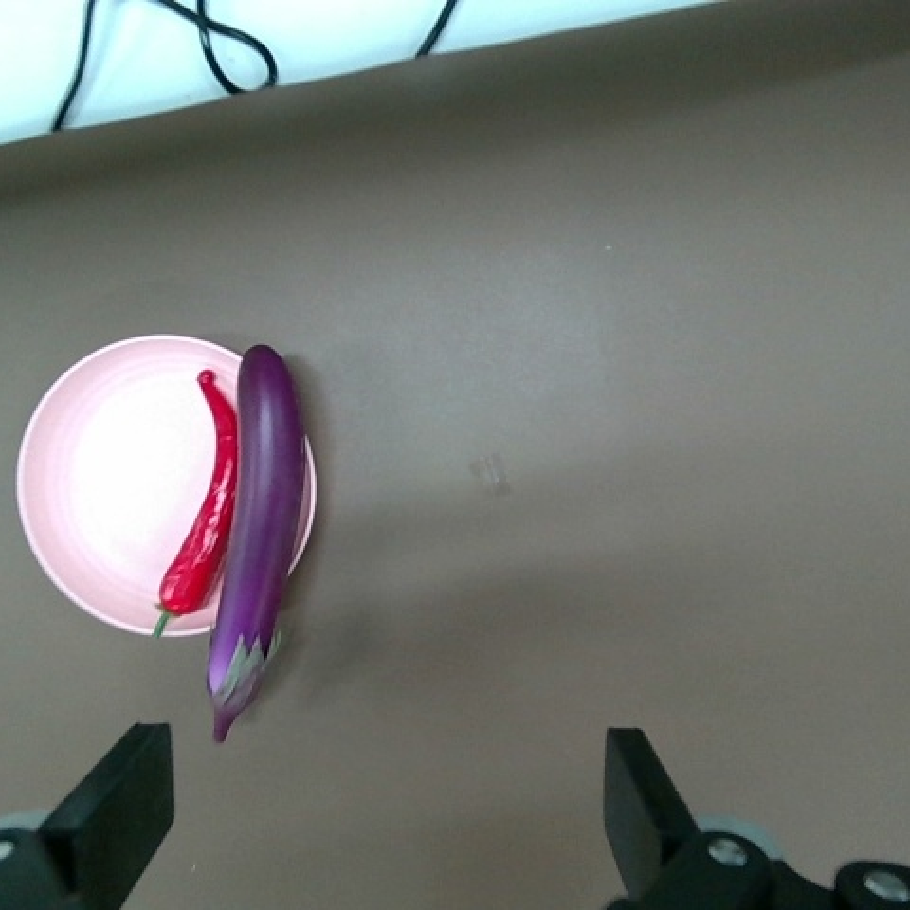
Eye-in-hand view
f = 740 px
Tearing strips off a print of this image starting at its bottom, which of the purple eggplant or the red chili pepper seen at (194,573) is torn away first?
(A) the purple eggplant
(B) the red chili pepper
B
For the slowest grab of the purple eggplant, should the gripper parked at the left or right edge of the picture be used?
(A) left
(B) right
B
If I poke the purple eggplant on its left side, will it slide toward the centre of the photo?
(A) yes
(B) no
A
